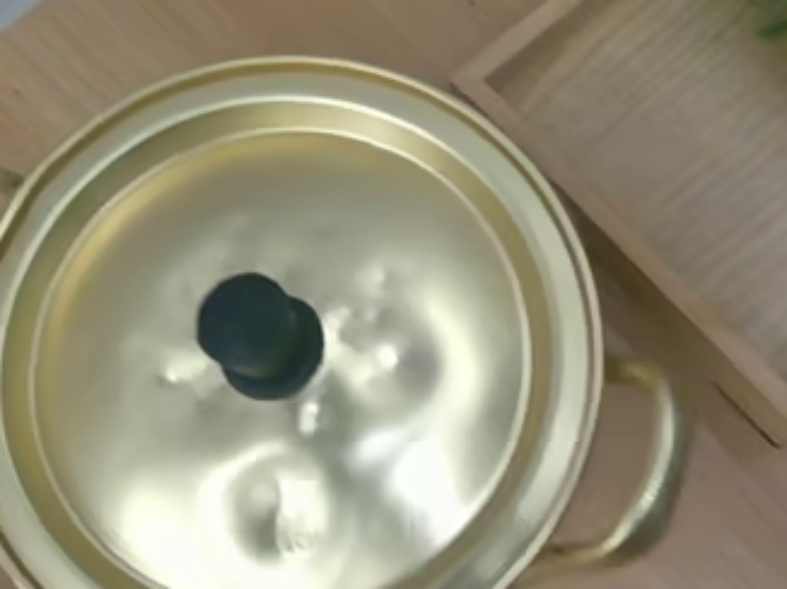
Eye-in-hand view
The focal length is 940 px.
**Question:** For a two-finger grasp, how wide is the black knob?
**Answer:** Just about 3.4 cm.

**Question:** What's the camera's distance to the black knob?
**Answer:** Roughly 21.6 cm.

